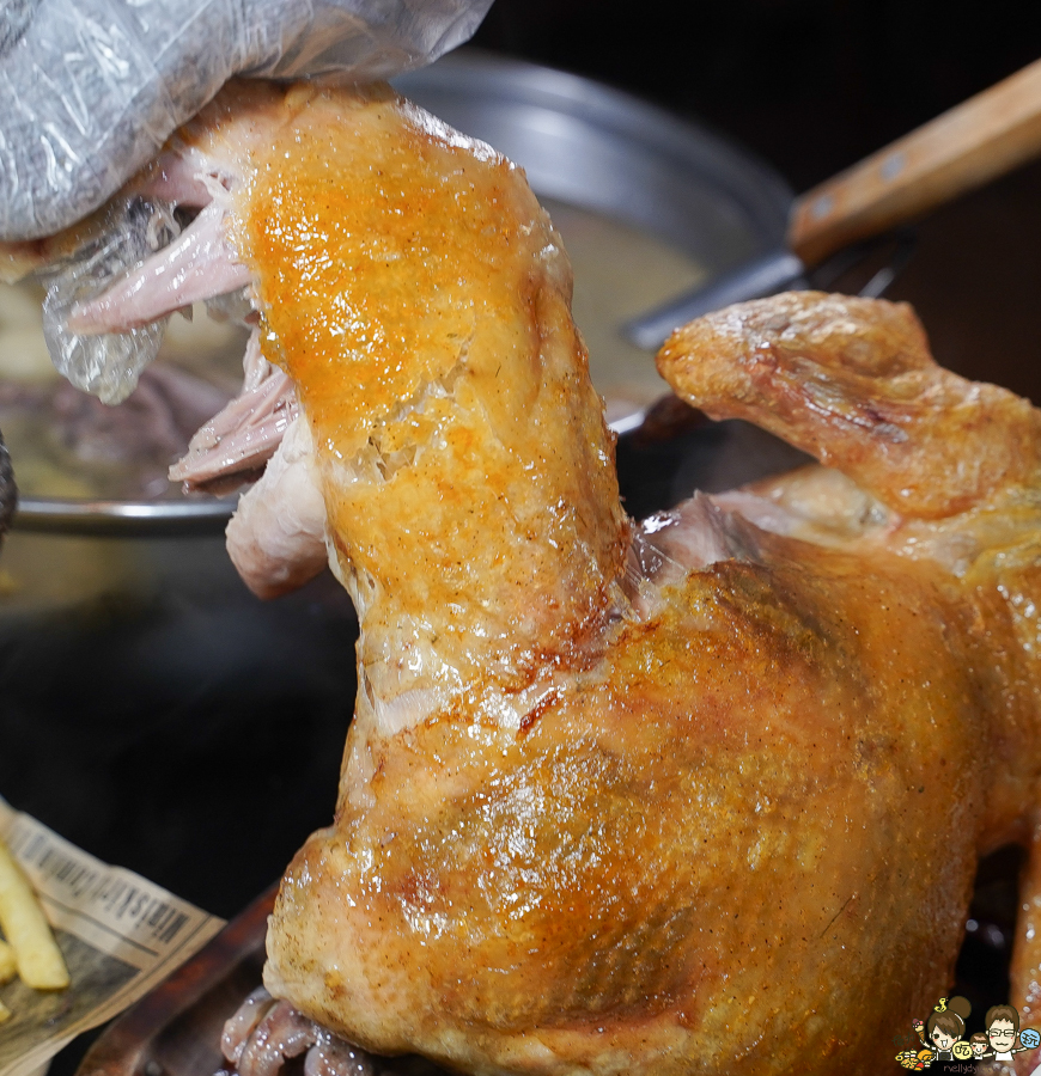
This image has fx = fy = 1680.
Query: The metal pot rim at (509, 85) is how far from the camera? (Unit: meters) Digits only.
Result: 0.565
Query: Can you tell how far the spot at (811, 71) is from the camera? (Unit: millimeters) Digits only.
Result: 725
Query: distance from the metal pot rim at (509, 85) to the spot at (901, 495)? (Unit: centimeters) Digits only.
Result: 29.2
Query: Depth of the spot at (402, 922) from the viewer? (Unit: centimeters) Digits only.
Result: 27.9
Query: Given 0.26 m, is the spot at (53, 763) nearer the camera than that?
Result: No
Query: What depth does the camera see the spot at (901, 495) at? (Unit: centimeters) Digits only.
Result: 32.4
